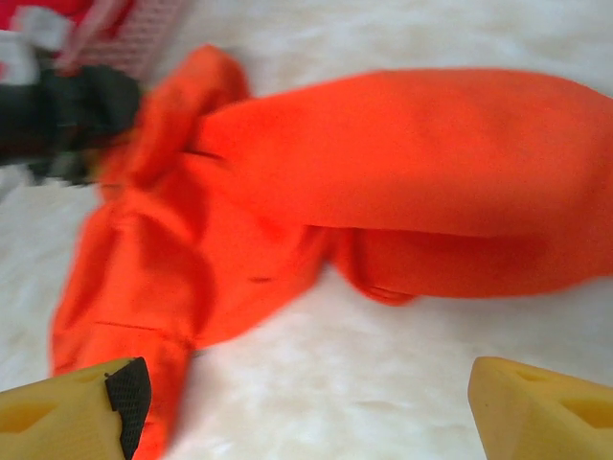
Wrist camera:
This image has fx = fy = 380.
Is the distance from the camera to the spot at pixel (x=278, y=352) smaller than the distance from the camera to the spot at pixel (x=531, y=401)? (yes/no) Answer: no
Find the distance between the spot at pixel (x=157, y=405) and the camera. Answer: approximately 0.239 m
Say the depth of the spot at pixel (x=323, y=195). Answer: approximately 0.229 m
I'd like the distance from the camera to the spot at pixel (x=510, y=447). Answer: approximately 0.076 m
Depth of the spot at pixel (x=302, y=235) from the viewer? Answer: approximately 0.249 m
